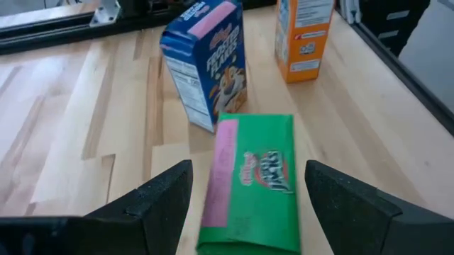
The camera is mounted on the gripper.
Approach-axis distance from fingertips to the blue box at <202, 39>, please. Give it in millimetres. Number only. 96
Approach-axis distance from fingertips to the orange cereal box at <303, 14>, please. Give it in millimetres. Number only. 165
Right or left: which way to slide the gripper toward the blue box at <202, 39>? left
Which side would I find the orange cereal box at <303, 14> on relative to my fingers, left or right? right
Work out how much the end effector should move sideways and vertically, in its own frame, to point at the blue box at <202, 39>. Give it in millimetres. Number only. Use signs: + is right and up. -31, 61
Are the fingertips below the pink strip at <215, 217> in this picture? no
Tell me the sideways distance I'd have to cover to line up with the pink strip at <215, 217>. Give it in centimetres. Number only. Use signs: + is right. -1.6
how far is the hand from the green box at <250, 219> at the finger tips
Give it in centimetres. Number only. 2.5
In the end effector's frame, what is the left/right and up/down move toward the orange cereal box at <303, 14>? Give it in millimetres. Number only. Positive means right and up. 66, 87
